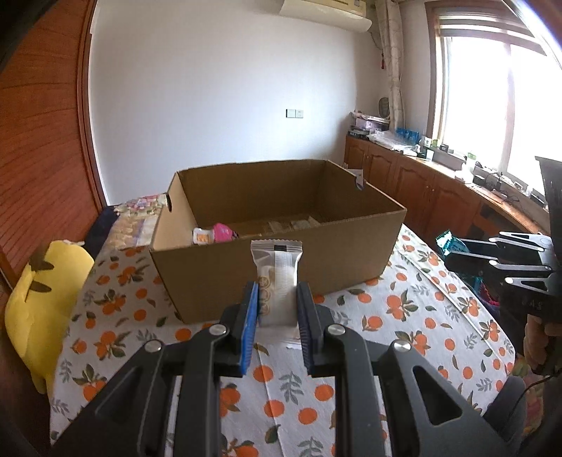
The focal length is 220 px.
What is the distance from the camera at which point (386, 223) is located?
0.816ft

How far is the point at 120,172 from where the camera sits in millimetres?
1605

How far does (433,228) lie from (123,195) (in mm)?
2720

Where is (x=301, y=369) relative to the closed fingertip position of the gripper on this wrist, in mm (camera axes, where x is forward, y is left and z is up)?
(70, -25, -114)

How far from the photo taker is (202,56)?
128.8 centimetres

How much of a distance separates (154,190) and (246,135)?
3.395 feet

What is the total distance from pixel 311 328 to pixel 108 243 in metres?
0.91

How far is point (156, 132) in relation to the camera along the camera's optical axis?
60.58 inches

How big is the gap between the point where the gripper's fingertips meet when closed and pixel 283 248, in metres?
0.03

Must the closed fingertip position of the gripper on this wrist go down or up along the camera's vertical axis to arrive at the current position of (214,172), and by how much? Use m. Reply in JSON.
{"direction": "up", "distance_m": 0.147}

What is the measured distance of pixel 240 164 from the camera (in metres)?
0.38

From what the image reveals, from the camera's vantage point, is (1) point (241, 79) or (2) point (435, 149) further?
(1) point (241, 79)

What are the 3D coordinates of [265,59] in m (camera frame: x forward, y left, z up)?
(1.455, 0.125, 1.531)

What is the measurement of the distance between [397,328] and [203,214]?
0.39 m

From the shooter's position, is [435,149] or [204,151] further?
[204,151]

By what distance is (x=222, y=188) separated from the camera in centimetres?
39.7

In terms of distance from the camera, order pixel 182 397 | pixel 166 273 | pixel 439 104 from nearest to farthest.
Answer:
1. pixel 182 397
2. pixel 166 273
3. pixel 439 104

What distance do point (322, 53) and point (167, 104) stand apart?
4.984 ft

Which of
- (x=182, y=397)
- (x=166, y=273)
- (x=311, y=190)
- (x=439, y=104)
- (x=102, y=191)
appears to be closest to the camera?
(x=182, y=397)

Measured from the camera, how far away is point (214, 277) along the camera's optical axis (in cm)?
20.5

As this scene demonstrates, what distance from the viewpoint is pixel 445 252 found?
0.15m

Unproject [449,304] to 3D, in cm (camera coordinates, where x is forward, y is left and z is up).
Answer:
(25.9, -27.9, -11.8)

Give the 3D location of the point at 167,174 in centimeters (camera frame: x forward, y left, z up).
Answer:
(179.1, 105.4, 55.6)

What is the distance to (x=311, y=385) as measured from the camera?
18.4 centimetres

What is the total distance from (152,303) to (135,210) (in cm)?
93.8

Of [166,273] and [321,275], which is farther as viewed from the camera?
[321,275]

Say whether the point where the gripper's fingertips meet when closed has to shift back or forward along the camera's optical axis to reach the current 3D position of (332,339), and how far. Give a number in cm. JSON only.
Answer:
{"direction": "back", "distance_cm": 5.7}
